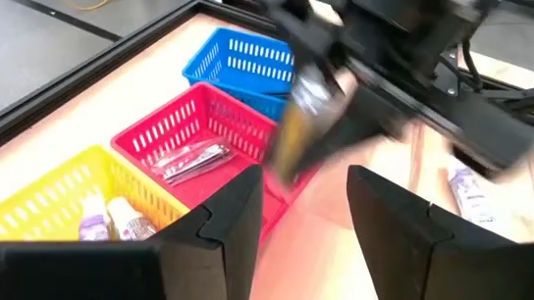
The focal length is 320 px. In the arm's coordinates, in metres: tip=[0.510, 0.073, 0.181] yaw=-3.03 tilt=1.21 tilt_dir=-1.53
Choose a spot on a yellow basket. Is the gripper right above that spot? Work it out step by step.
Yellow basket: at (109, 217)
Spot straight below the gripper: below the image
Error right in the image ≈ -0.124 m
Error up in the image ≈ 0.074 m
Image right, in the arm's axes = (cos(yaw), sin(yaw)) = (cos(-3.03), sin(-3.03)) = (-0.994, -0.111)
Image up, in the arm's axes = (-sin(yaw), cos(yaw)) = (0.111, -0.994)
Move = error right × image right + error up × image up = -0.124 × (-0.994, -0.111) + 0.074 × (0.111, -0.994) = (0.131, -0.060) m
New position = tip + move = (0.510, 0.073) + (0.131, -0.060) = (0.641, 0.013) m
Length of the move = √(0.131² + (-0.060)²) = 0.144 m
Lined up (within 0.02 m)? 0.144 ≥ 0.02, so no
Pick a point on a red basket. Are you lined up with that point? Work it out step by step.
Red basket: at (192, 158)
Spot straight below the gripper: below the image
Error right in the image ≈ -0.071 m
Error up in the image ≈ 0.146 m
Image right, in the arm's axes = (cos(yaw), sin(yaw)) = (cos(-3.03), sin(-3.03)) = (-0.994, -0.111)
Image up, in the arm's axes = (-sin(yaw), cos(yaw)) = (0.111, -0.994)
Move = error right × image right + error up × image up = -0.071 × (-0.994, -0.111) + 0.146 × (0.111, -0.994) = (0.087, -0.137) m
New position = tip + move = (0.510, 0.073) + (0.087, -0.137) = (0.597, -0.064) m
Length of the move = √(0.087² + (-0.137)²) = 0.162 m
Lined up (within 0.02 m)? 0.162 ≥ 0.02, so no
